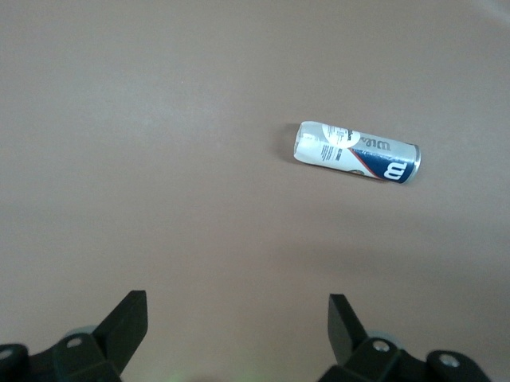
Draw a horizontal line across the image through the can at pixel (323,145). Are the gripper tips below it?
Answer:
Yes.
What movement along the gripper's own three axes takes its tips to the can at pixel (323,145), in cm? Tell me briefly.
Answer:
The move is 12.2cm right, 11.4cm up and 37.8cm forward.
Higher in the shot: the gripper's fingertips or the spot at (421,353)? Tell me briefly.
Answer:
In the shot, the gripper's fingertips appear higher than the spot at (421,353).
